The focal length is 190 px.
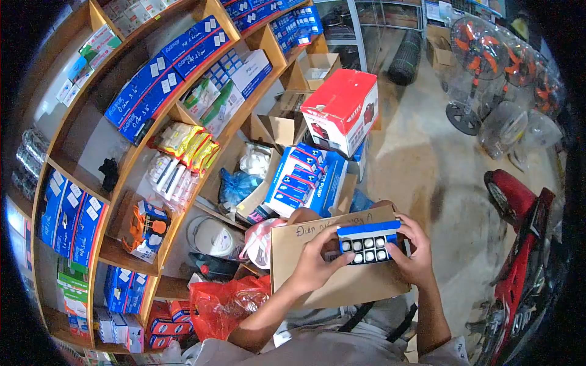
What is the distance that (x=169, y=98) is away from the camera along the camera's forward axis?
1.671 feet

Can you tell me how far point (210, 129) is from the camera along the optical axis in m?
0.725

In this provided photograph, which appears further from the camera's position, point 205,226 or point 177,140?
point 205,226

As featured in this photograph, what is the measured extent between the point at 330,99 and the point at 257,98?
13.77 inches

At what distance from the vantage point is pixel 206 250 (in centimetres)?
83.9

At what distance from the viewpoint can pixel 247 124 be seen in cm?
101.5

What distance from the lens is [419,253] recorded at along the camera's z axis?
0.256 m

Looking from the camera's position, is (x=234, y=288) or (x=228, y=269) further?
(x=228, y=269)

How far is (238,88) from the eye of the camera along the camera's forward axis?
78.9 cm

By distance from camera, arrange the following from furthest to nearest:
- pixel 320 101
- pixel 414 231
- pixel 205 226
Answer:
pixel 205 226 > pixel 320 101 > pixel 414 231

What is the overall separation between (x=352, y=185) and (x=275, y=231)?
2.012 ft

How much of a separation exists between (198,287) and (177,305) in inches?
8.03

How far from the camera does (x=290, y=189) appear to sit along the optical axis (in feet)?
2.541

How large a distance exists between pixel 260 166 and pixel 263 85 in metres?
0.430

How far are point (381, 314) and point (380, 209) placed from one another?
0.265 m

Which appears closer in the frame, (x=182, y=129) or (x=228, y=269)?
(x=182, y=129)

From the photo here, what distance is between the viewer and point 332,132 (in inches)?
31.71

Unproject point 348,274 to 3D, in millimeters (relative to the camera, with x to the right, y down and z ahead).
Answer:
(110, 187, 342)

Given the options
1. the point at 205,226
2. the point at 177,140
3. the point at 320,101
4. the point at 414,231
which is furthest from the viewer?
the point at 205,226

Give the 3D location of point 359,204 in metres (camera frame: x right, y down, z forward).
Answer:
(0.346, 0.110, 0.960)

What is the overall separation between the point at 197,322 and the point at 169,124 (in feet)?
3.094

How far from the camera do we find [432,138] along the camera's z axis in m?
1.128

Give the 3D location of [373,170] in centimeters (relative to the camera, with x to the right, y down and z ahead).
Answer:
(51.5, -8.5, 115.5)
